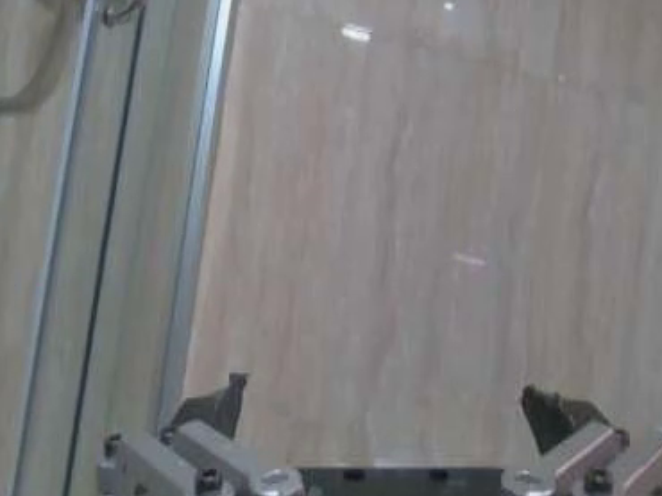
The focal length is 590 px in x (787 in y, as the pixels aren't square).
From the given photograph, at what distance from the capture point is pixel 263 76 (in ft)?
3.830

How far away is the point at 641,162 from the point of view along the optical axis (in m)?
1.148

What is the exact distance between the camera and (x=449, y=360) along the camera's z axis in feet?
3.718

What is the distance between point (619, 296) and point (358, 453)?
0.567 meters

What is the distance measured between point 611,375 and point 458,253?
1.139ft

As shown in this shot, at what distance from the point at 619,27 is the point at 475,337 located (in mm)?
574

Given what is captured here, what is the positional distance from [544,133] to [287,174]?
527 millimetres

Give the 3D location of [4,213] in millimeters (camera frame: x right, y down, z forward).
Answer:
(-628, -50, 1143)

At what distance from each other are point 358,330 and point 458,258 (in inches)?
8.88

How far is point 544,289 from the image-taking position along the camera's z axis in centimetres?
113.7

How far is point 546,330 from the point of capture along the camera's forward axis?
1.131m

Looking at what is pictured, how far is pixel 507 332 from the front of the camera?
113.4cm

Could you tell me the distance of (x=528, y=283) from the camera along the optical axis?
1139 millimetres

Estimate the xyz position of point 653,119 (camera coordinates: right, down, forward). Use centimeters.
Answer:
(66.4, -19.9, 115.3)

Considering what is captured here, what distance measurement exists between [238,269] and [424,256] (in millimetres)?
365

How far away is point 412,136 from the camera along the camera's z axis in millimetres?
1160

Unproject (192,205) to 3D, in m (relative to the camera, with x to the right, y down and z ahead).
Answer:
(-0.252, -0.059, 1.065)

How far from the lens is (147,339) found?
1028 millimetres
